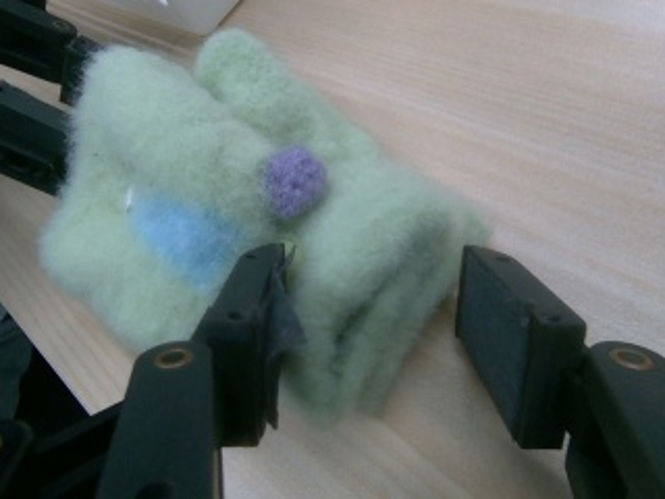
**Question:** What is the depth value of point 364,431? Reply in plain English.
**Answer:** From the lens, point 364,431 is about 4.4 in away.

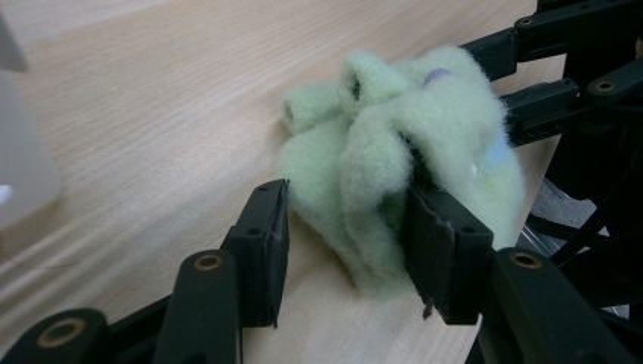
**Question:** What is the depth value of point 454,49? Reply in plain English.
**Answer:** From the lens, point 454,49 is about 5.8 in away.

